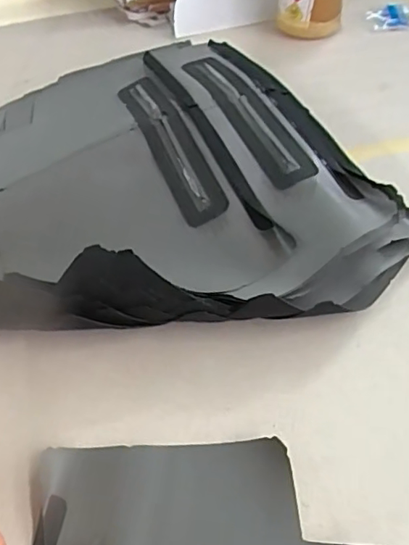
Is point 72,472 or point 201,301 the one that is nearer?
point 72,472

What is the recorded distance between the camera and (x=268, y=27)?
1.943ft

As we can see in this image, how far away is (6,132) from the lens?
0.45 metres

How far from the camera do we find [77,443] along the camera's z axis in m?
0.28

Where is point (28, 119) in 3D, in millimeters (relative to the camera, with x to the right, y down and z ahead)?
(-152, -132, 455)

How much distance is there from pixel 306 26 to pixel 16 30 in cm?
33.7

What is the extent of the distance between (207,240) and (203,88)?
134 mm

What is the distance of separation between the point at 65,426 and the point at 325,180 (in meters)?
0.21

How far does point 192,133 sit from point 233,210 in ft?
0.23

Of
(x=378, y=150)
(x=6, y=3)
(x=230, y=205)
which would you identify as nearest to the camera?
(x=230, y=205)

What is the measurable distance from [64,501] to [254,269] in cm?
15.8

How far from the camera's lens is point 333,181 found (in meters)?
0.33

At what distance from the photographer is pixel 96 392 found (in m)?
0.30

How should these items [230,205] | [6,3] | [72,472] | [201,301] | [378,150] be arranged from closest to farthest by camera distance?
[72,472] → [201,301] → [230,205] → [378,150] → [6,3]

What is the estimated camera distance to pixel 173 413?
0.29 m

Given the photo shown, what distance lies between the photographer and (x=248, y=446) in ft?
0.90

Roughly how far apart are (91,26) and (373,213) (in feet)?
1.48

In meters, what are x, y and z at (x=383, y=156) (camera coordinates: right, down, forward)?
(0.136, -0.089, 0.426)

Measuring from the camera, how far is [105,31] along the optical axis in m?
0.60

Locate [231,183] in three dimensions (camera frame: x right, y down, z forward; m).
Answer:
(0.017, -0.056, 0.341)

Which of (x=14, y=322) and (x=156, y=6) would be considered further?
(x=156, y=6)

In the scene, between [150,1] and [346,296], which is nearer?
[346,296]

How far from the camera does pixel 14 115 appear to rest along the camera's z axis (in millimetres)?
468
